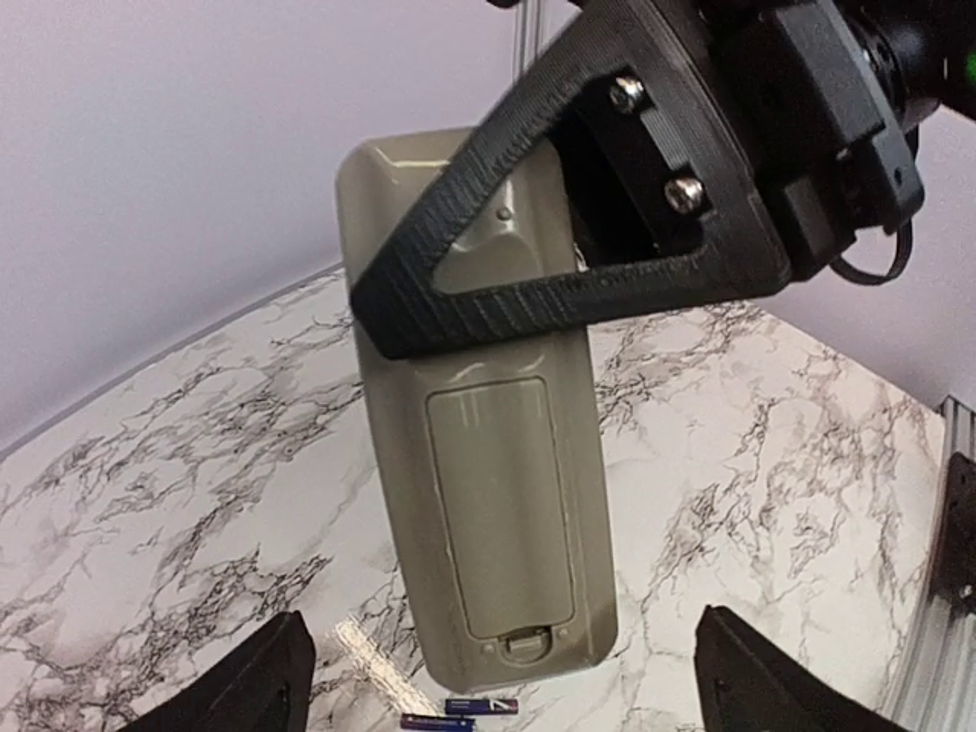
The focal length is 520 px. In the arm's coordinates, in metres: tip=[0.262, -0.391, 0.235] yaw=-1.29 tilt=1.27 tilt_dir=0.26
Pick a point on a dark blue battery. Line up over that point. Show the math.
Dark blue battery: at (473, 708)
Spot straight below the gripper: (498, 667)
Offset right in the picture ≈ -0.006 m
Offset up in the picture ≈ 0.033 m (measured in the arm's xy plane; from this camera angle, the point appears below the landing spot)
Picture right, in the arm's axes = (cos(yaw), sin(yaw)) = (cos(-1.29), sin(-1.29)) = (0.277, -0.961)
Picture up, in the arm's axes = (-sin(yaw), cos(yaw)) = (0.961, 0.277)
Move = offset right × picture right + offset up × picture up = -0.006 × (0.277, -0.961) + 0.033 × (0.961, 0.277) = (0.030, 0.015) m
Goal = tip + move = (0.262, -0.391) + (0.030, 0.015) = (0.292, -0.376) m
Distance to move = √(0.030² + 0.015²) = 0.034 m
Already lined up (within 0.02 m)? 0.034 ≥ 0.02, so no
